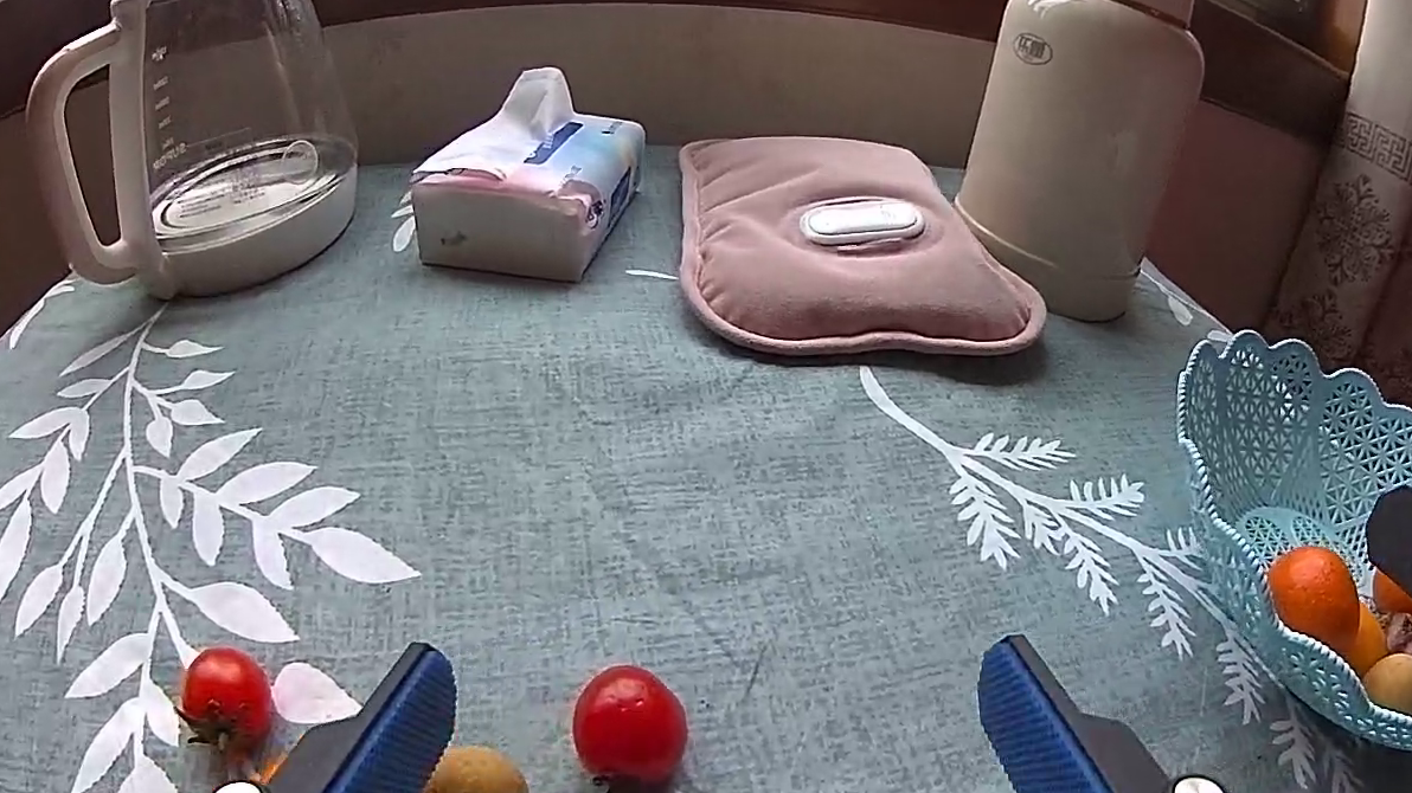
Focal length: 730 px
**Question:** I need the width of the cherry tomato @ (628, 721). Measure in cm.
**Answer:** About 2.6 cm, judging by the image.

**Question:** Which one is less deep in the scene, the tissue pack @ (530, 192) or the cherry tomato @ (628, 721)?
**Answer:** The nearer one is the cherry tomato.

